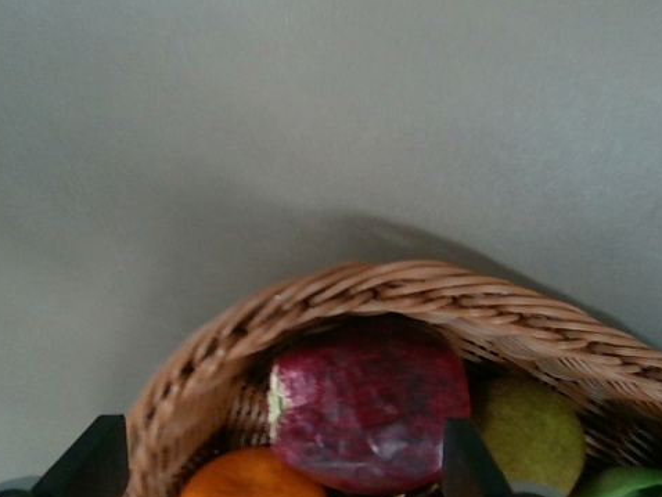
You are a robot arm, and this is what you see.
Q: To centre the basket at (x=651, y=411) in a zoomed-in view, which direction should the image itself be dragged, right or left?
1: left
2: right
A: 1
Q: Assuming grippers parked at each side edge of the image and the closer one picks things up, will the left gripper pick up the basket at (x=651, y=411)?
1: no
2: yes
A: 1
